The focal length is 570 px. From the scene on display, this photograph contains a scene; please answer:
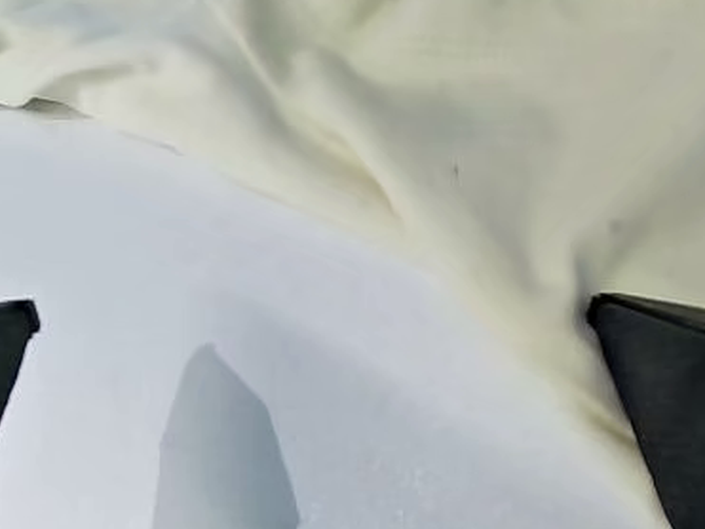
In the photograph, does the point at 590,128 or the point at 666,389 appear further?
the point at 590,128

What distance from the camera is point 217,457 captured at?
4.38 inches

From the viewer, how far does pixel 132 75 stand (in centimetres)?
16.1

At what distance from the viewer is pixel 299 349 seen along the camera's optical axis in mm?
123

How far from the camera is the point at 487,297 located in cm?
9.5

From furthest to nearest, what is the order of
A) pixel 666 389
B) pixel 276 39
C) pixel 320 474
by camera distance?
pixel 276 39, pixel 320 474, pixel 666 389

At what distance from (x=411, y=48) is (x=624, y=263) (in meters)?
0.07

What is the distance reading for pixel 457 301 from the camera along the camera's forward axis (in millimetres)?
102

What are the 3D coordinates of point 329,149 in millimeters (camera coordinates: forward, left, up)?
(128, 5, 25)

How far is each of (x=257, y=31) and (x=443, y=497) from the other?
4.78 inches

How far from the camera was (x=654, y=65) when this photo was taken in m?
0.12

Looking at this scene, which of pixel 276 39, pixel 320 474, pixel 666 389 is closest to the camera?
pixel 666 389

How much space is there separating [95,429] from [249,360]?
3.6 centimetres

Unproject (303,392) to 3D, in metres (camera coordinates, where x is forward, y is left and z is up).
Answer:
(0.116, 0.010, -0.026)

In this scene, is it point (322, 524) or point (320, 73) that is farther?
point (320, 73)

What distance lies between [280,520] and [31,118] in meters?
0.17

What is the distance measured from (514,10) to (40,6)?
203mm

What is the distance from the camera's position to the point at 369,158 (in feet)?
0.38

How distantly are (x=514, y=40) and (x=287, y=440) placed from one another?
95mm

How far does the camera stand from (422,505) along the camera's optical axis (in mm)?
96

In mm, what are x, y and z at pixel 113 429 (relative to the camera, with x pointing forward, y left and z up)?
(121, 51, -35)

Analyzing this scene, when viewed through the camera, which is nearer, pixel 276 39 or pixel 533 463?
pixel 533 463

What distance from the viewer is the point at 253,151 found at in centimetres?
13.2
